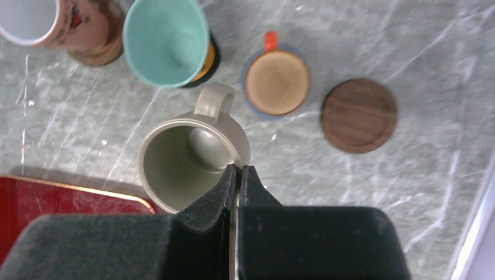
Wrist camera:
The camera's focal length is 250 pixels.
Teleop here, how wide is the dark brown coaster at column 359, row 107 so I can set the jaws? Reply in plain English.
The dark brown coaster at column 359, row 107 measures 3.5in across.

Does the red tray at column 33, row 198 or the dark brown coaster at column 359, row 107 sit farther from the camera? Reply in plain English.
Measured from the camera, the farther of the red tray at column 33, row 198 and the dark brown coaster at column 359, row 107 is the red tray.

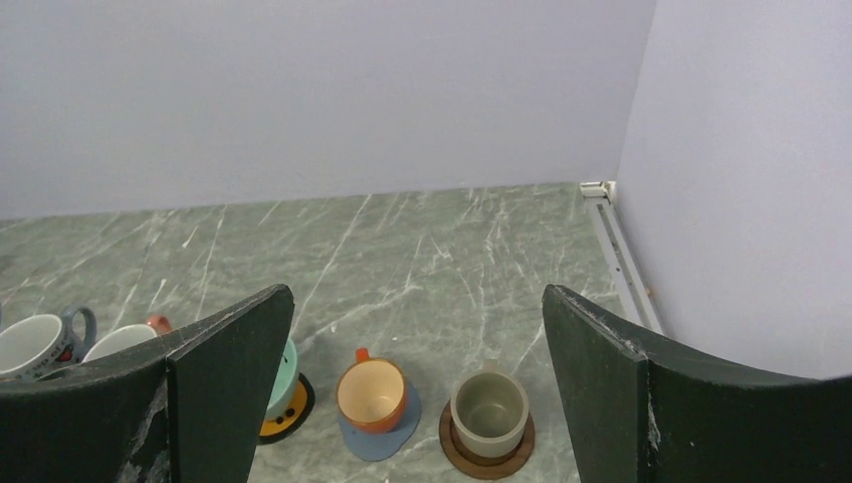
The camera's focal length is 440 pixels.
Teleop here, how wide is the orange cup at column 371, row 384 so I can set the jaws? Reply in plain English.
The orange cup at column 371, row 384 measures 2.6in across.

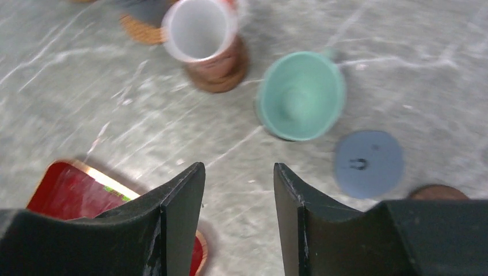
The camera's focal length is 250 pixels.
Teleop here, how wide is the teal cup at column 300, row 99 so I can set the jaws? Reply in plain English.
The teal cup at column 300, row 99 measures 3.7in across.

